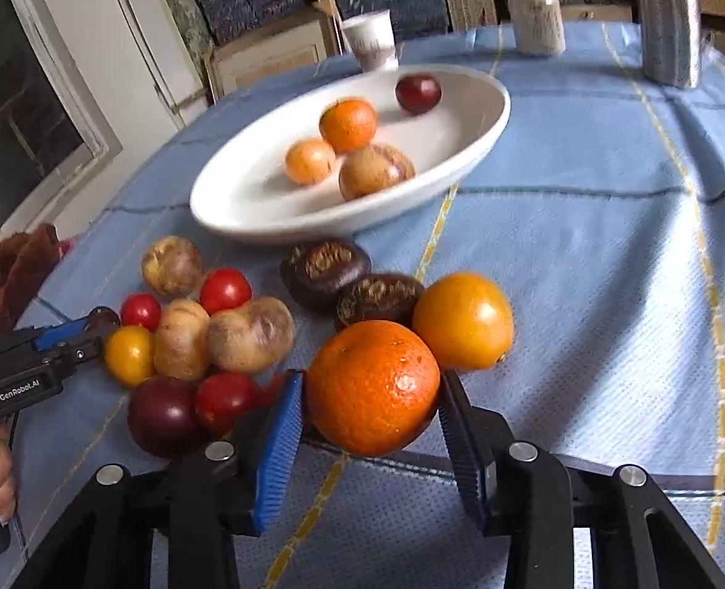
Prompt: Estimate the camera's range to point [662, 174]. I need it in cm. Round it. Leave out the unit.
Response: 18

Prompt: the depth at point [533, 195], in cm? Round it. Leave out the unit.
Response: 20

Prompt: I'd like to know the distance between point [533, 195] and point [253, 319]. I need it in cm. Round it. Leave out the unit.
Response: 17

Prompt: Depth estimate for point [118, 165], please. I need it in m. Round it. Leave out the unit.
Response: 1.17

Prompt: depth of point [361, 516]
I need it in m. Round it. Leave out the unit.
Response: 0.12

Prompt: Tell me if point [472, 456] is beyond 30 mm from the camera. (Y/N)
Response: Y

